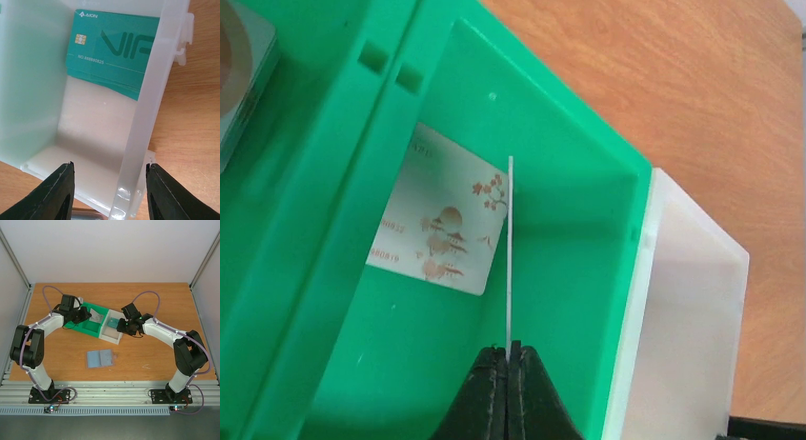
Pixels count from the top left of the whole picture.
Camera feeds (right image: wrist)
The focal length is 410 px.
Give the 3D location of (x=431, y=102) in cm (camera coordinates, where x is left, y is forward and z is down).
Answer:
(3.2, 16.2, -4.6)

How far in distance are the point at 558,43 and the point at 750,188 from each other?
1.088ft

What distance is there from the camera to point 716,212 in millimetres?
410

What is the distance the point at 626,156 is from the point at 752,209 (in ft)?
1.260

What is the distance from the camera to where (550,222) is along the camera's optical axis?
20.1 centimetres

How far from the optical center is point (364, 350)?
170 millimetres

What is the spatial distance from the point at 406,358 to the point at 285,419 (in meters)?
0.103

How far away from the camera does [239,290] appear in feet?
0.261

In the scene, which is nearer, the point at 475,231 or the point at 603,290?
the point at 603,290

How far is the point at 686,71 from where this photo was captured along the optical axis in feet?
1.238

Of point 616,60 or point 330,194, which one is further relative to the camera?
point 616,60

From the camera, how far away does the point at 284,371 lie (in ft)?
0.271

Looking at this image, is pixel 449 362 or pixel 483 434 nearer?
pixel 483 434

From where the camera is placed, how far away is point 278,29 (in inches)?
5.88

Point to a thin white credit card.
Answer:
(508, 253)

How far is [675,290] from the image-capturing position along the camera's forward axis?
270 mm

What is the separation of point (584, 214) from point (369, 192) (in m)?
0.112

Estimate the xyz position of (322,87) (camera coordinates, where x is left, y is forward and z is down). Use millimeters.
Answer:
(47, 101, -33)
